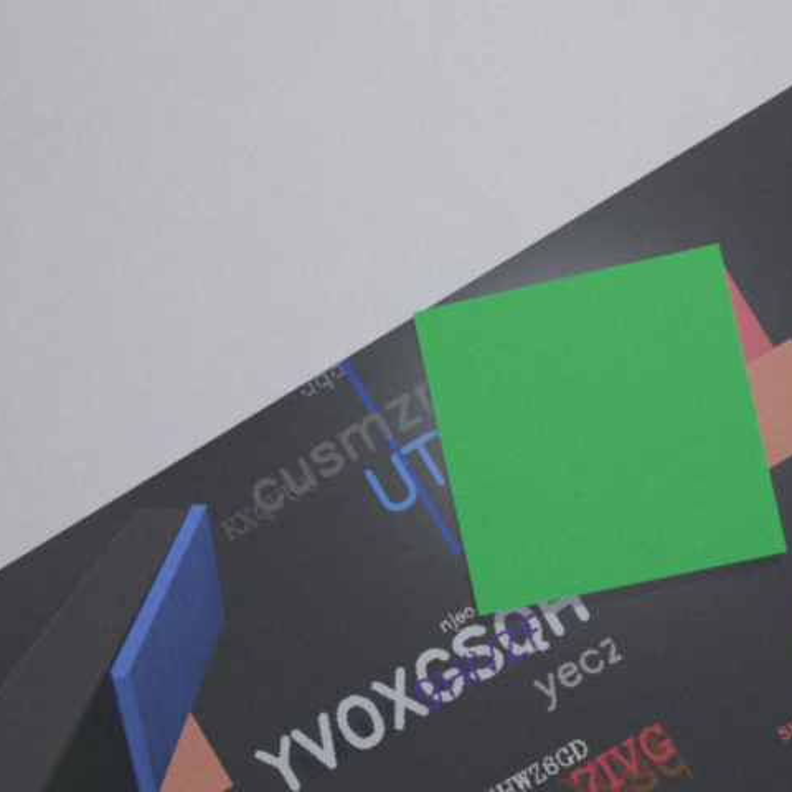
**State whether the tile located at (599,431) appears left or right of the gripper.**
right

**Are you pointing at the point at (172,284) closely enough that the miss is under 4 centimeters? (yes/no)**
no

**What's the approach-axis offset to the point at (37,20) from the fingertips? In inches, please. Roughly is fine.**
~6 inches

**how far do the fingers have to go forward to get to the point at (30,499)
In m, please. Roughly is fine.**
~0.09 meters

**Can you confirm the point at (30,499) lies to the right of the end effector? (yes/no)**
no

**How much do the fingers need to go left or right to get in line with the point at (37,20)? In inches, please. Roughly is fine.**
left by 4 inches

